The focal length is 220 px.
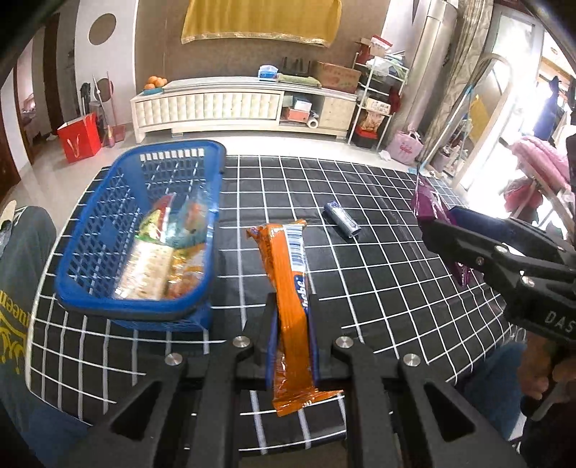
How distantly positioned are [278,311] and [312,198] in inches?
14.65

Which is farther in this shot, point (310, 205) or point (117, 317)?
point (310, 205)

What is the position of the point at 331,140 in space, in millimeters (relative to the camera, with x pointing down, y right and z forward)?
(-845, 329, 1687)

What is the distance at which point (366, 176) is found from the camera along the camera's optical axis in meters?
0.55

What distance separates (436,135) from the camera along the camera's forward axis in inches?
60.79

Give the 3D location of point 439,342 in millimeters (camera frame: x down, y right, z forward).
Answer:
(167, 244, 277)

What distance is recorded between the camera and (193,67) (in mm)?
1235

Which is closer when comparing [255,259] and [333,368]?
[333,368]

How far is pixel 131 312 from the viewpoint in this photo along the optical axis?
5.08 inches

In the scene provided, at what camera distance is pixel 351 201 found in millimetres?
465

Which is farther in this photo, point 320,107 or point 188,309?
point 320,107

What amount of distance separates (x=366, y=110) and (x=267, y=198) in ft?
5.14

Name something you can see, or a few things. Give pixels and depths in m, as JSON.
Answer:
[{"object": "black grid cloth", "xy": [377, 274], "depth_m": 0.349}, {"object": "small blue-silver packet", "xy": [340, 219], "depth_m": 0.393}, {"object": "orange snack bar", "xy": [290, 288], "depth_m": 0.102}, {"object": "blue basket", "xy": [108, 231], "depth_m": 0.224}]

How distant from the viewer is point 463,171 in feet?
4.77

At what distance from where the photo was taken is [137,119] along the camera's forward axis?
45.84 inches

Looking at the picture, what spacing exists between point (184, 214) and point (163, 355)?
0.19 meters

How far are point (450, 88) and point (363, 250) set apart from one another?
203.4 cm

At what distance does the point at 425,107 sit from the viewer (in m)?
1.45
